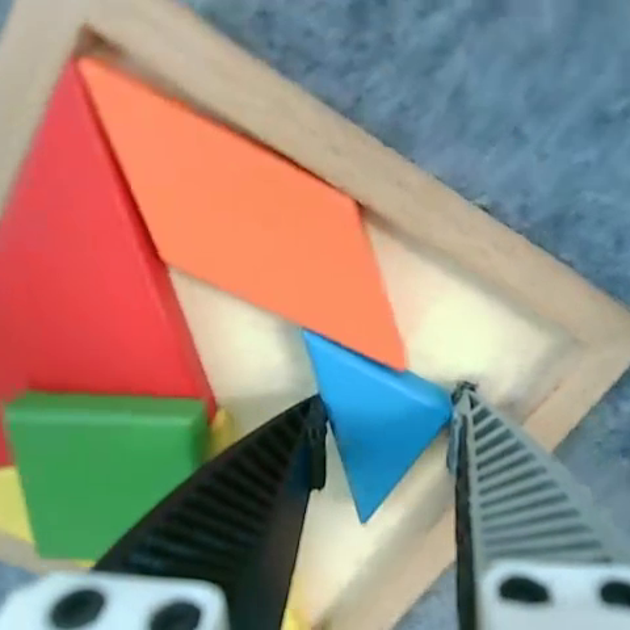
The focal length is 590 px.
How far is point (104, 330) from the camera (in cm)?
10.7
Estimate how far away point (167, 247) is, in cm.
10.2
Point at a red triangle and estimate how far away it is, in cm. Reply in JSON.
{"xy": [62, 330], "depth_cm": 10.8}
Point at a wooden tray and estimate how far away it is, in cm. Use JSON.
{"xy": [507, 263], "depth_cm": 10.4}
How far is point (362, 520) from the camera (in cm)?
12.5
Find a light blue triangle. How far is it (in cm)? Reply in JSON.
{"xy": [382, 440], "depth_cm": 11.7}
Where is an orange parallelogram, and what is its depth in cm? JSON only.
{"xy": [246, 223], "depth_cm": 10.0}
